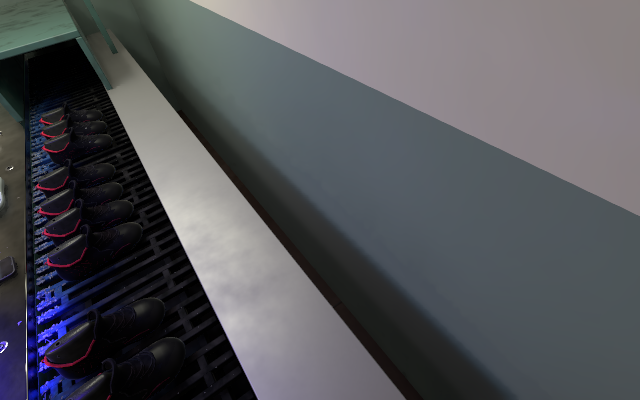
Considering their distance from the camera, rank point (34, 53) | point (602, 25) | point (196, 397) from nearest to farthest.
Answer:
point (602, 25) → point (196, 397) → point (34, 53)

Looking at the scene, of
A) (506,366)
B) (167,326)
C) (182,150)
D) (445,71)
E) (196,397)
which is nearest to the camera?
(445,71)

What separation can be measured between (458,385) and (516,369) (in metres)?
0.308

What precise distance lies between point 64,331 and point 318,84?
78.0cm

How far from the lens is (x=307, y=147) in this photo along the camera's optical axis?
965 mm

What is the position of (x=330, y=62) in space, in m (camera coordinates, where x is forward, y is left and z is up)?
(0.656, -0.021, 0.270)

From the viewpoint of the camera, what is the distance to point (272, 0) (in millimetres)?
728

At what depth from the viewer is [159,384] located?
0.602 m

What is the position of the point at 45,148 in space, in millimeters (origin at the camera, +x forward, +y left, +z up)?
(1169, 959, 180)

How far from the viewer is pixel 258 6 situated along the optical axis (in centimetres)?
79.6

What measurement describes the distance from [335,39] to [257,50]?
399 mm

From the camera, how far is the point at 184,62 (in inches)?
73.38

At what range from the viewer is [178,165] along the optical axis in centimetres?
108.5

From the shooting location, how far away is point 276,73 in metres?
0.896

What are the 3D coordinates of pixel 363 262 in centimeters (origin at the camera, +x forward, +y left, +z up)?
(103.6, -13.5, -19.4)

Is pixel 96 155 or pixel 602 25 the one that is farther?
pixel 96 155

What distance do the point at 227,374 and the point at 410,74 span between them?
0.613 metres

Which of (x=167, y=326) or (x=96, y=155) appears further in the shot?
(x=96, y=155)

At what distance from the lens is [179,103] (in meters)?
2.920

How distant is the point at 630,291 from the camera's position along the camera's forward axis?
37.6cm

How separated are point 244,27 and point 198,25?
486 millimetres

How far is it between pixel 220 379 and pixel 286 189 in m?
0.839

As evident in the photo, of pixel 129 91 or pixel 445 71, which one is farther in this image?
pixel 129 91
